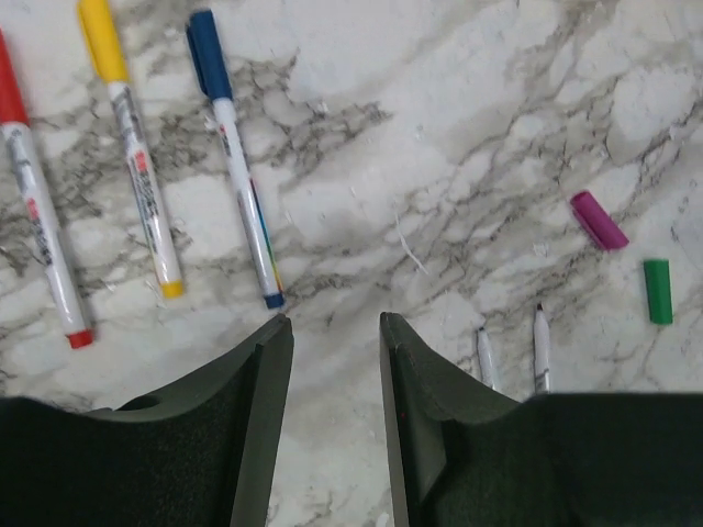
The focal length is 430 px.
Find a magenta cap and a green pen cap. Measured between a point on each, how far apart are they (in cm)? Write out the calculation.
Magenta cap: pixel (589, 213), depth ≈ 24.9 cm
Green pen cap: pixel (657, 279), depth ≈ 26.2 cm
Offset in the image plane ≈ 6.3 cm
Depth offset = 26.2 − 24.9 = 1.3 cm
Straight-line distance = √(offset in the image plane² + depth offset²) = √(6.3² + 1.3²) = 6.4 cm
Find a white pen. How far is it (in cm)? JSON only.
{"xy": [28, 170], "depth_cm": 18.3}
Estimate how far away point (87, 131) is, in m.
0.196
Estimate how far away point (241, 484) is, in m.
0.083
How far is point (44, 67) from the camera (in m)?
0.192
